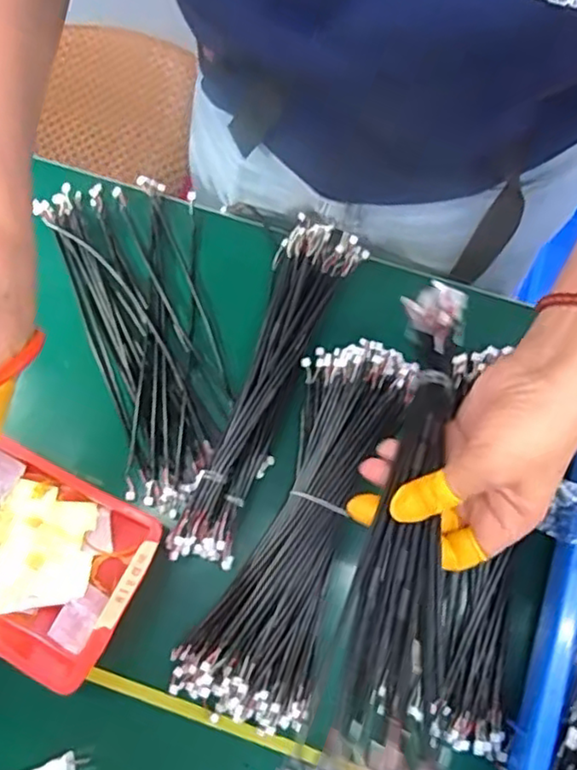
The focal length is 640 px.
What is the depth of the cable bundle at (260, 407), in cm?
51.1
